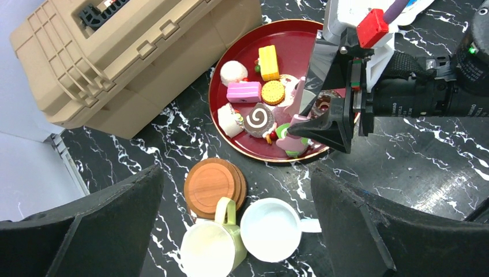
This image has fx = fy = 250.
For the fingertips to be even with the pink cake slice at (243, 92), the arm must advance 31 centimeters.
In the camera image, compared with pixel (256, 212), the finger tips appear higher.
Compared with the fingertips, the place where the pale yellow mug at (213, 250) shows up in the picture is lower.
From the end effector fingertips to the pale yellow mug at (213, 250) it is 25 centimeters.
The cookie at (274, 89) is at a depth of 49 centimeters.
